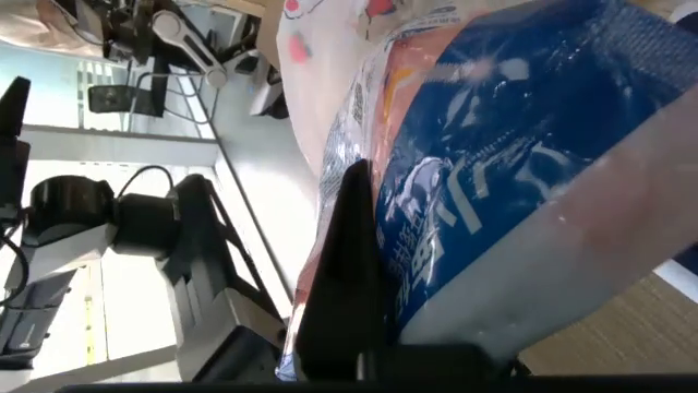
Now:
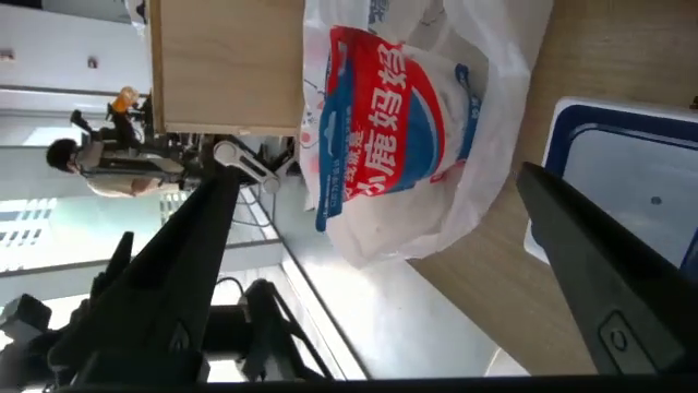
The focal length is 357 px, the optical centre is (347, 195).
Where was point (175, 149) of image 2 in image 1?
[102, 3]
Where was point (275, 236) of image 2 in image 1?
[211, 136]
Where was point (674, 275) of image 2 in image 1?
on the gripper
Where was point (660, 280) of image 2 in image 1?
on the gripper
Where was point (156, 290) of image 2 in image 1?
on the gripper
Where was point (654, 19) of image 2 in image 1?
out of view
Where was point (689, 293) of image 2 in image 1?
on the gripper
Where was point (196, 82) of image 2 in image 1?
out of view
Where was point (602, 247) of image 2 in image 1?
on the gripper
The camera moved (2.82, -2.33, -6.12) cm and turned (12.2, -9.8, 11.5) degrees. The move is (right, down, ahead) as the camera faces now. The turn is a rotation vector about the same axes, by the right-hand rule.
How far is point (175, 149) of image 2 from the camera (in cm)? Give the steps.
Same point in image 1: (102, 3)
Lens distortion: small
Corrected for the turn = (102, 3) rotated by (-12.2, 9.8, -11.5) degrees = (175, 142)
Disparity in y = 142 − 149 = -7 px, too small to triangulate
Depth by eye ≈ 138.0 cm
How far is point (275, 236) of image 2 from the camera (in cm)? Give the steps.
Same point in image 1: (211, 136)
Lens distortion: small
Corrected for the turn = (211, 136) rotated by (-12.2, 9.8, -11.5) degrees = (277, 234)
Disparity in x = 277 − 275 = 2 px, too small to triangulate
Depth by eye ≈ 315.1 cm
